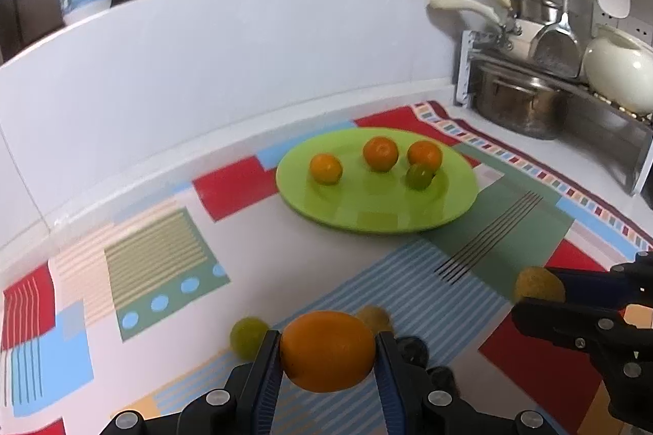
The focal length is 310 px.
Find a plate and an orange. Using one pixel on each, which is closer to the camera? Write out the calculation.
Plate: at (375, 202), depth: about 29.8 cm
Orange: at (327, 350), depth: about 9.9 cm
Compare the depths: 9.9 < 29.8
Closer to the camera: orange
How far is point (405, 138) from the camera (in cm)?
37.3
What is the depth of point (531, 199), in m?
0.304
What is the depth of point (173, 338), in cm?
20.4
